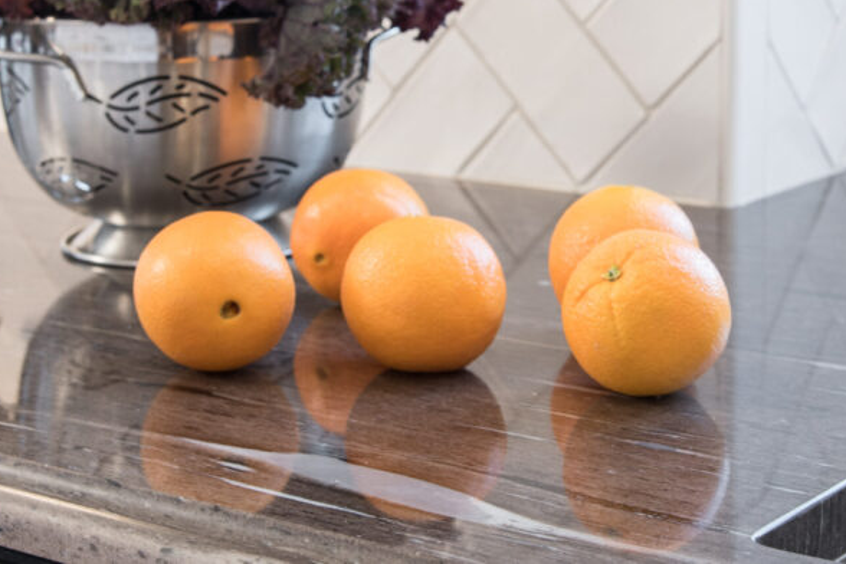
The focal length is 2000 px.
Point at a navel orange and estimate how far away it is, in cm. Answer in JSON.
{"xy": [646, 312], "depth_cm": 92.8}
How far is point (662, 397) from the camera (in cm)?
95.7
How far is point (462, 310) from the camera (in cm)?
96.9
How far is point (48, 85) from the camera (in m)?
1.129
